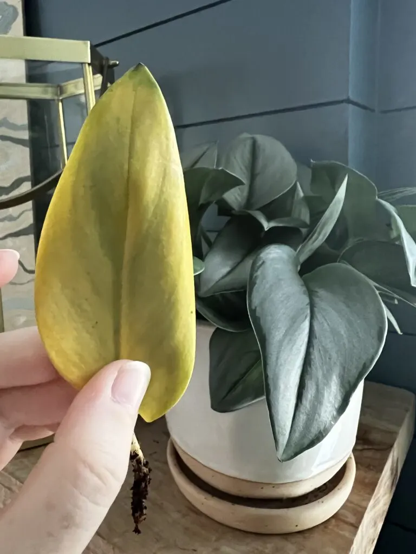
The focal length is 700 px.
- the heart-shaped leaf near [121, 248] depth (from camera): 26 cm
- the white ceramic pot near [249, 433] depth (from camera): 43 cm
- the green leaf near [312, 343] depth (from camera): 33 cm
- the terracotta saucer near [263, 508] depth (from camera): 44 cm
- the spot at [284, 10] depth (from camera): 59 cm
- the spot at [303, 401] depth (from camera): 32 cm
